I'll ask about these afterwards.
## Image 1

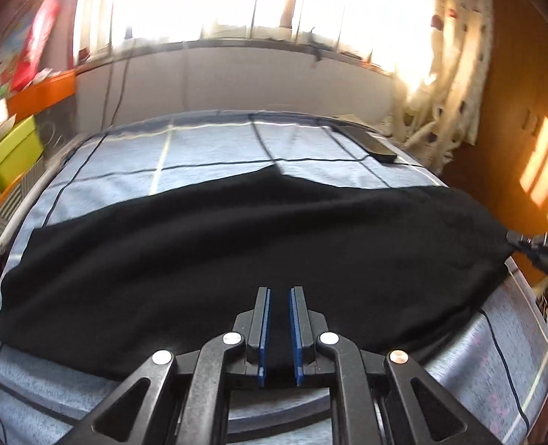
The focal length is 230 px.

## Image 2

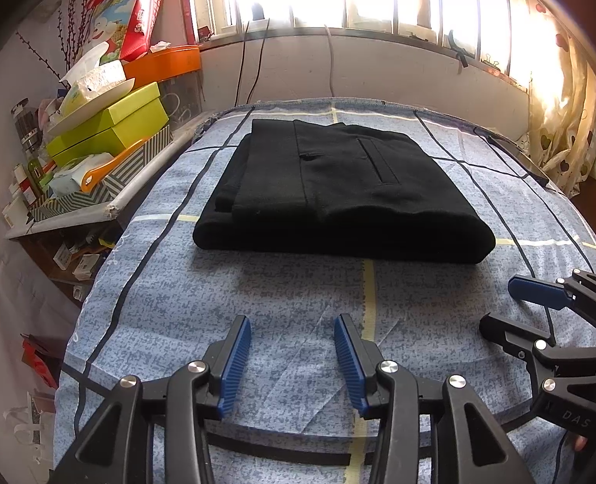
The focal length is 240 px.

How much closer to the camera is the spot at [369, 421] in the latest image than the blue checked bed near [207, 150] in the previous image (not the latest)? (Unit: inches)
10.3 inches.
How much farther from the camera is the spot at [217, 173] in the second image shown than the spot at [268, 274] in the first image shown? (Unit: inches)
2.7 inches.
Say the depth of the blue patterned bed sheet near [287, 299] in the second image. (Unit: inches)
Around 5.3 inches.
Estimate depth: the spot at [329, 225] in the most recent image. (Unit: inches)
Around 5.8 inches.
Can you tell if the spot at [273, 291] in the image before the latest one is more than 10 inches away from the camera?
No.
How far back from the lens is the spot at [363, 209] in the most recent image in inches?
Around 5.6 inches.
